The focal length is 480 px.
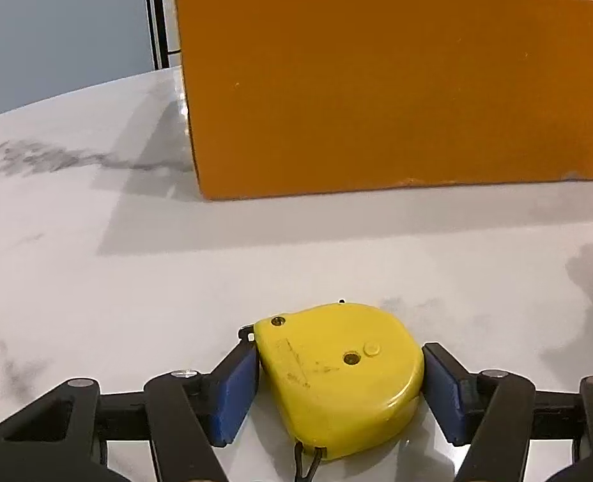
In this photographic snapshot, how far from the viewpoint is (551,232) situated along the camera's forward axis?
22.4cm

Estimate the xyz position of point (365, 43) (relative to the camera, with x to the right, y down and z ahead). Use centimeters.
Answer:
(3.2, -9.4, 21.3)

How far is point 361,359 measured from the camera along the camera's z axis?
0.455 ft

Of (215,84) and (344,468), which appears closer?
(344,468)

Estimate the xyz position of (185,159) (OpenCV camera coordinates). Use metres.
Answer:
(-0.075, -0.054, 0.311)

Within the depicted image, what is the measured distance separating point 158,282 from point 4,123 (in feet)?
1.167

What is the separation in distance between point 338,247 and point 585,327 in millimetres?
118

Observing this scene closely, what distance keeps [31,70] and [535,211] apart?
1802 millimetres

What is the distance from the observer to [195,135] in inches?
9.43

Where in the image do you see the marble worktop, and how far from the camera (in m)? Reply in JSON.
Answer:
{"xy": [42, 260], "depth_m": 0.231}

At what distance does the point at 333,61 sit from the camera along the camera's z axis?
21.8 centimetres

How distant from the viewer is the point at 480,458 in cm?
6.6

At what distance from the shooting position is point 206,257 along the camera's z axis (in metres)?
0.224

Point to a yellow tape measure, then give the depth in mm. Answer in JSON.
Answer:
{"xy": [339, 377], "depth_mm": 134}

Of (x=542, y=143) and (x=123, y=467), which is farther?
(x=542, y=143)

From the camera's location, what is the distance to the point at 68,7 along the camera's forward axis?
1.447 meters

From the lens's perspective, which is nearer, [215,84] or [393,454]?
[393,454]

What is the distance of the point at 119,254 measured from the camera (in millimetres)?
231

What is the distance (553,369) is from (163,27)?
6.207 ft
